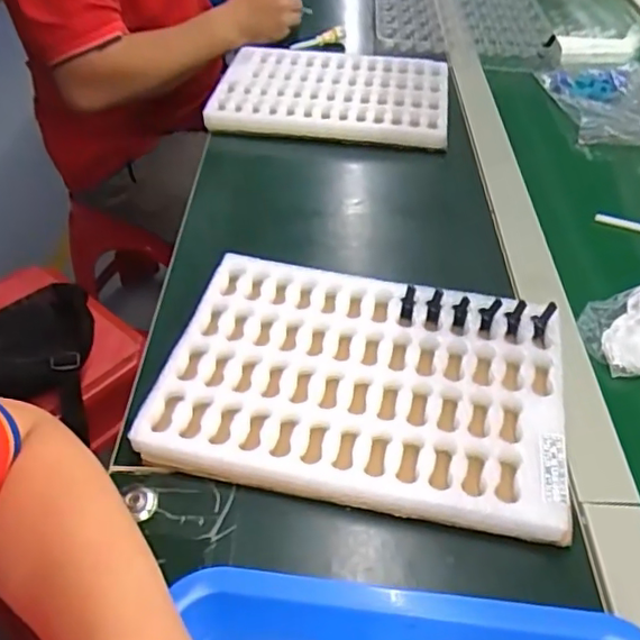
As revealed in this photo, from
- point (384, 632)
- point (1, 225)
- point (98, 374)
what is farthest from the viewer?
point (1, 225)

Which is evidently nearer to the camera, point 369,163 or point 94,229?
point 369,163

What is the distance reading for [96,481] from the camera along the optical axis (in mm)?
358

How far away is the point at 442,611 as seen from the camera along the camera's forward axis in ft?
1.058

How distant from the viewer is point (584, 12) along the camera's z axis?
105.1 centimetres

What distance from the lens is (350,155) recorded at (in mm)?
709

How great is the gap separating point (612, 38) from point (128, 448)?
3.476 ft

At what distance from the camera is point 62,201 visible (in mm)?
1145

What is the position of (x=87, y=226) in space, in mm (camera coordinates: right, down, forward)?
(-429, -173, 1165)

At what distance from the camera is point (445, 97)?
733mm

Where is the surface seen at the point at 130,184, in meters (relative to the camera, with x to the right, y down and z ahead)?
(-0.309, -0.221, 1.032)

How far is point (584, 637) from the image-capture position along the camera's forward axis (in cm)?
31.2

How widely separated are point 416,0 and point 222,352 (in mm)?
706

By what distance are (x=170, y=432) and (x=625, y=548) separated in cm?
29.8

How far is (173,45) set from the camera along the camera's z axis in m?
0.828

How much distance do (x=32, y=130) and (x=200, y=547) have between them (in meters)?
0.932

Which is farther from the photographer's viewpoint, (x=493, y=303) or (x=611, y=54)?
(x=611, y=54)

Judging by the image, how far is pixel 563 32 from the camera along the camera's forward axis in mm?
1069

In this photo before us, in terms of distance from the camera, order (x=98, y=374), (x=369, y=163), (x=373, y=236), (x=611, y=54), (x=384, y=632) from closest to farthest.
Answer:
(x=384, y=632) < (x=373, y=236) < (x=369, y=163) < (x=98, y=374) < (x=611, y=54)

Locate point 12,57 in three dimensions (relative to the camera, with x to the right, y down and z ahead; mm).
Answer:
(-477, -408, 983)

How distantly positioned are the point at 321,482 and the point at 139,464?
0.396 feet

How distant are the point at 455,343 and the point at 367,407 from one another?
0.089 metres

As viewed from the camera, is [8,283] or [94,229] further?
[94,229]
